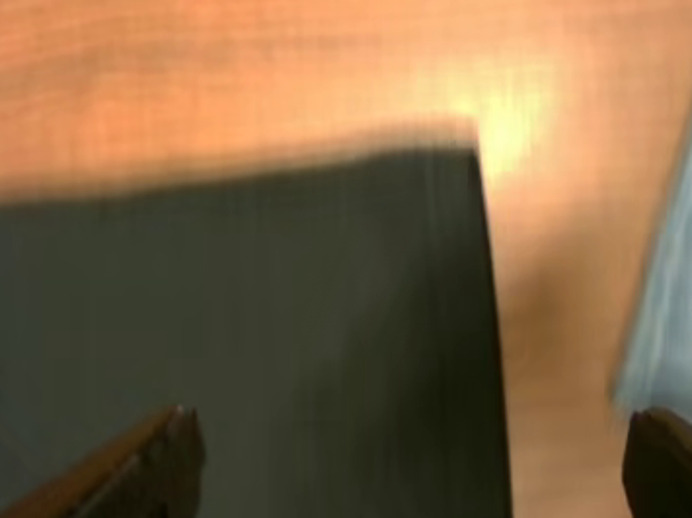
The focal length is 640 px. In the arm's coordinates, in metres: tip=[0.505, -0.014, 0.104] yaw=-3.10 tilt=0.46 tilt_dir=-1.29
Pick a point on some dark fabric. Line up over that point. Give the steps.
Dark fabric: at (271, 298)
Going straight down, the gripper lands at: (453, 324)
Error right in the picture ≈ -0.061 m
Error up in the picture ≈ 0.007 m
Picture right, in the arm's axes = (cos(yaw), sin(yaw)) = (cos(-3.10), sin(-3.10)) = (-0.999, -0.042)
Picture up, in the arm's axes = (-sin(yaw), cos(yaw)) = (0.042, -0.999)
Move = error right × picture right + error up × picture up = -0.061 × (-0.999, -0.042) + 0.007 × (0.042, -0.999) = (0.061, -0.004) m
Target = tip + move = (0.505, -0.014) + (0.061, -0.004) = (0.566, -0.018) m
Length of the move = √(0.061² + (-0.004)²) = 0.061 m
Lined up to begin with (within 0.02 m)? 0.061 ≥ 0.02, so no
